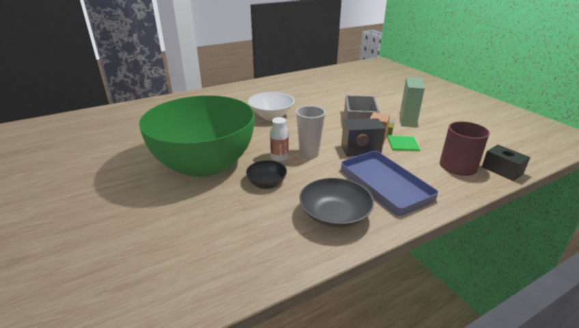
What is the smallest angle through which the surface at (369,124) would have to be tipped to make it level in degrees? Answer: 0
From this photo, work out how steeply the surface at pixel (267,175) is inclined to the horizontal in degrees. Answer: 0
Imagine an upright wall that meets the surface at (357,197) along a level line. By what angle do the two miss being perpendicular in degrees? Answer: 44
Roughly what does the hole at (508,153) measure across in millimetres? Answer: 25
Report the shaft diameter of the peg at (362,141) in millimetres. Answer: 28
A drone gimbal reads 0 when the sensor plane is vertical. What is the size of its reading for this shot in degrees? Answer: 32
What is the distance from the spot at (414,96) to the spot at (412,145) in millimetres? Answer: 147
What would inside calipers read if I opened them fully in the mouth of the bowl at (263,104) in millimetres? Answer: 126
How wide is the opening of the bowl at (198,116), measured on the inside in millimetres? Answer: 239
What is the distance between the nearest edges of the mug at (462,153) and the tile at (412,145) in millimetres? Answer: 53
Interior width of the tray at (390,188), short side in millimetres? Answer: 105
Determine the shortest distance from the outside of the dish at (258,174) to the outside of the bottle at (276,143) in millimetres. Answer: 40
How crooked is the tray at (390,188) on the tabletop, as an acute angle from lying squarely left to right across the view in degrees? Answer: 61
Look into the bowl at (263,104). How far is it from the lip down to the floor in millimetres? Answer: 44
